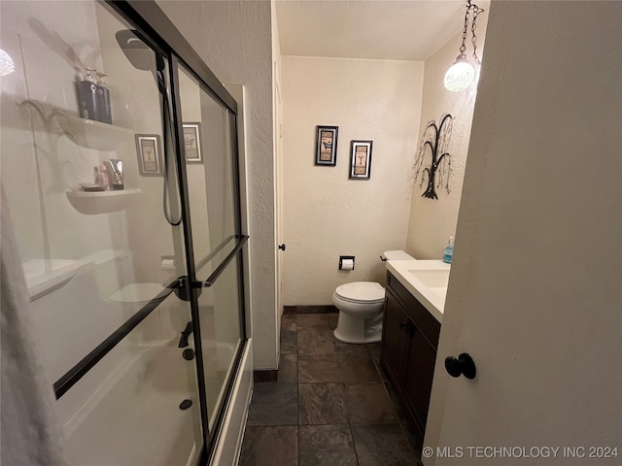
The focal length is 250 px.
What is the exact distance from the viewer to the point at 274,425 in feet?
4.91

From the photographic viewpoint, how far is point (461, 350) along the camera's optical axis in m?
0.75

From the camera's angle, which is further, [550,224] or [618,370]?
[550,224]

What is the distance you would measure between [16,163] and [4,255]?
99 cm

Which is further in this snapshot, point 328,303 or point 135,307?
point 328,303

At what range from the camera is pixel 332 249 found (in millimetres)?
2611

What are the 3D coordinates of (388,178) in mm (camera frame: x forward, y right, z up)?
(2469, 755, 536)

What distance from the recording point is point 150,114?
1.04 m

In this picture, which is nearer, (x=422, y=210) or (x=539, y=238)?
(x=539, y=238)

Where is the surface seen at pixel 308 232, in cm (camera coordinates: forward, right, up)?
(255, -2, 0)

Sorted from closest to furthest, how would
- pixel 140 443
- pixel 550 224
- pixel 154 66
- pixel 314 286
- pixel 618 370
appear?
1. pixel 618 370
2. pixel 550 224
3. pixel 154 66
4. pixel 140 443
5. pixel 314 286

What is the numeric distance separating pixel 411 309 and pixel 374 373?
799 millimetres

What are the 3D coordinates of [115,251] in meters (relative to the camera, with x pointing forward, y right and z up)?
(1.31, -1.02, -0.10)

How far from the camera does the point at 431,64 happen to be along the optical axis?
2.16 meters

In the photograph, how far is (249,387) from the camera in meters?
1.62

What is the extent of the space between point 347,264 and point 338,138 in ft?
4.08

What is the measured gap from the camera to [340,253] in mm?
2625

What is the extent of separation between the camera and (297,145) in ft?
7.72

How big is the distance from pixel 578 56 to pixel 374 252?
2277mm

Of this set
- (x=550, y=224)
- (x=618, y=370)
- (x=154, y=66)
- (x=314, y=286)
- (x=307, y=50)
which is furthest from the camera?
(x=314, y=286)

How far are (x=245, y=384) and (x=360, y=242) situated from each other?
5.38ft

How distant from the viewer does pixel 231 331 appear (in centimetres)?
155

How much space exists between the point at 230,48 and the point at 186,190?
923mm
